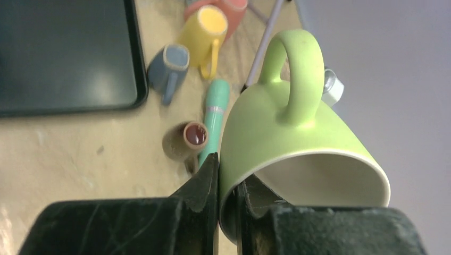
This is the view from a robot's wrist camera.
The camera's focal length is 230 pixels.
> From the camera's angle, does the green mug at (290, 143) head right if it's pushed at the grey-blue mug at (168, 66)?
no
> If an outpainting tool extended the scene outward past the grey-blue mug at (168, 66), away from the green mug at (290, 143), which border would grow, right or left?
left
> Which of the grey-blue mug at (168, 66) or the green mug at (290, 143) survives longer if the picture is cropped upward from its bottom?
the grey-blue mug
